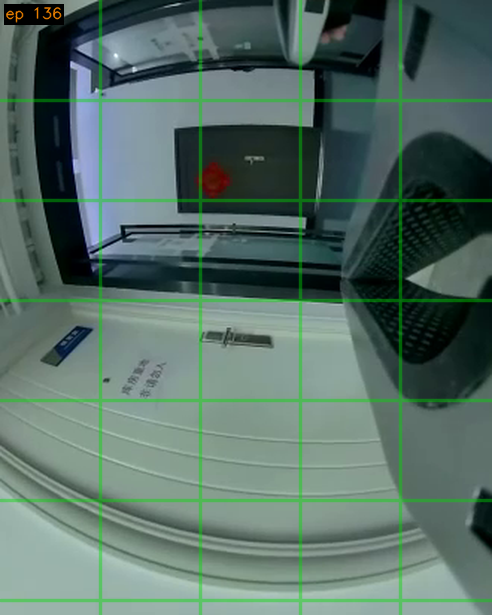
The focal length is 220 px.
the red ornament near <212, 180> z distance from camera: 3.35 meters
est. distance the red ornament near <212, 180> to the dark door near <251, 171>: 0.66 meters
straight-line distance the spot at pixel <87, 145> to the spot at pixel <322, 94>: 4.37 meters
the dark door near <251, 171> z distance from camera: 3.25 meters
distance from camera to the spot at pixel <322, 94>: 2.57 meters
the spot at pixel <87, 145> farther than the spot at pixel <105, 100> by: 0.40 meters
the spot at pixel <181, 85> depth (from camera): 2.59 meters
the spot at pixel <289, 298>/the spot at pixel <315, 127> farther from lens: the spot at pixel <315, 127>
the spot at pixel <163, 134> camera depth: 3.00 meters
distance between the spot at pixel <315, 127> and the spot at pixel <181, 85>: 2.34 meters
